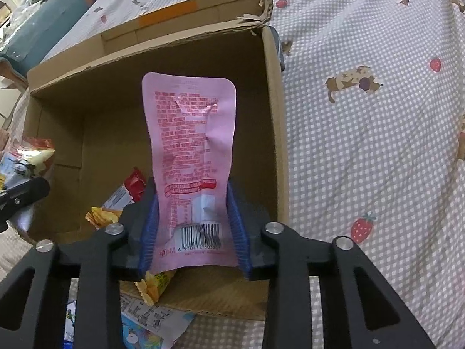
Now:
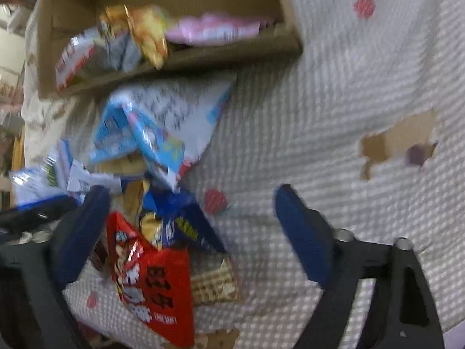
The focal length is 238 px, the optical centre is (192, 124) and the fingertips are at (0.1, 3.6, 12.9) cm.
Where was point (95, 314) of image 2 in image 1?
out of view
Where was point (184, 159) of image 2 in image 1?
out of view
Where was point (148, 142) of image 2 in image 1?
[130, 343]
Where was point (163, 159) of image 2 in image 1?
out of view
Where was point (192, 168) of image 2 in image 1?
out of view
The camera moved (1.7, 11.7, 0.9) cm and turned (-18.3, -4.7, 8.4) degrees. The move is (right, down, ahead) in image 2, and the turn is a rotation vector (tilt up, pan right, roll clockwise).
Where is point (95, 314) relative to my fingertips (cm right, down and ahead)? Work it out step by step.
Same point in image 1: out of view, so can't triangulate
Estimated depth ~ 19.7 cm
Right of the camera ~ -11.5 cm
Down from the camera ~ 22.5 cm
Offset = (right, down, depth) - fingertips = (-11.5, 22.5, 19.7) - (0.1, 3.6, 12.9) = (-11.6, 18.9, 6.8) cm
Would the fingertips close on that exact spot? no
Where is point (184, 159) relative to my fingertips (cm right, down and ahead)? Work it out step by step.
Same point in image 1: out of view, so can't triangulate
Estimated depth ~ 17.7 cm
Right of the camera = (x - centre x) * depth / focal length = (184 - 192) * 17.7 / 238 = -0.6 cm
Down from the camera = (y - centre y) * depth / focal length = (159 - 124) * 17.7 / 238 = 2.6 cm
Offset = (right, down, depth) - fingertips = (-0.6, 2.6, 17.7) - (0.1, 3.6, 12.9) = (-0.7, -1.0, 4.8) cm
Would the fingertips close on that exact spot? no
